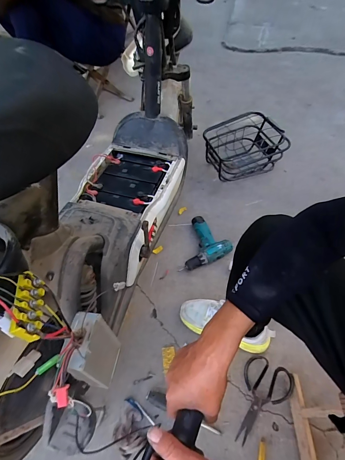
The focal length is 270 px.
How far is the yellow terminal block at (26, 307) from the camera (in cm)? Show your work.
Opposite edges: (30, 272), (26, 341)
Actual size ≈ 8.4 cm
Size in the image = √((30 − 26)² + (341 − 272)²) = 69 px
Distance = focal length × actual size ÷ size in the image = 270 × 8.4 ÷ 69 = 32.9 cm
